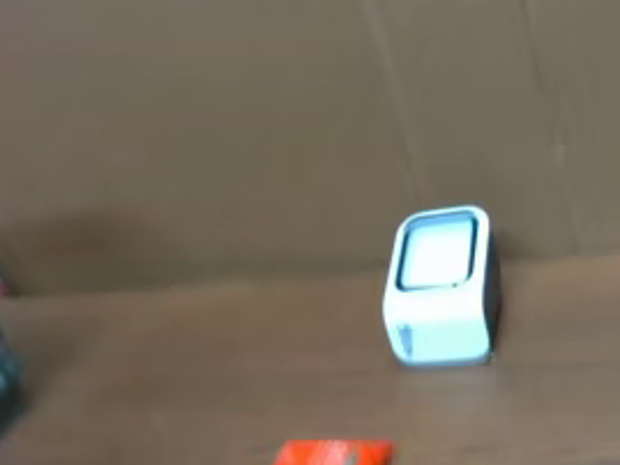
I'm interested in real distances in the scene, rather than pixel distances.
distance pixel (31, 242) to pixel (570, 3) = 78.7 cm
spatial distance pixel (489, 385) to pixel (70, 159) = 59.6 cm
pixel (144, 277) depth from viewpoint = 102.4 cm
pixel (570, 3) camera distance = 58.8 cm
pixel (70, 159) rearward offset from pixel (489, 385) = 36.4 cm
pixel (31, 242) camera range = 108.7 cm
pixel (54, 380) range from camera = 87.9 cm
